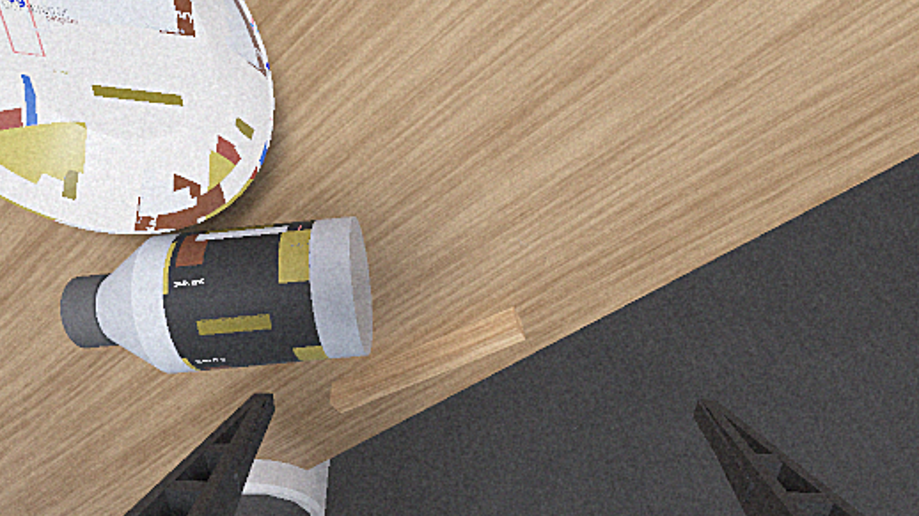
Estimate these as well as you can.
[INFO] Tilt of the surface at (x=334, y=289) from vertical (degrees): 50
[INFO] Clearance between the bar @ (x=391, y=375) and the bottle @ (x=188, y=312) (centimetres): 5
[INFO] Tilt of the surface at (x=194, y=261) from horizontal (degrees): 74
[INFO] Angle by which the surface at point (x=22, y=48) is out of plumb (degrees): 90
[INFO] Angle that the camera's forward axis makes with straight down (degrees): 40
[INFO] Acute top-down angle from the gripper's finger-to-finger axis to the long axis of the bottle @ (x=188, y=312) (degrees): 4
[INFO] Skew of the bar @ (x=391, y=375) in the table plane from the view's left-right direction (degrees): 27
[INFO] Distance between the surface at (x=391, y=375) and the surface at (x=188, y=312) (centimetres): 12
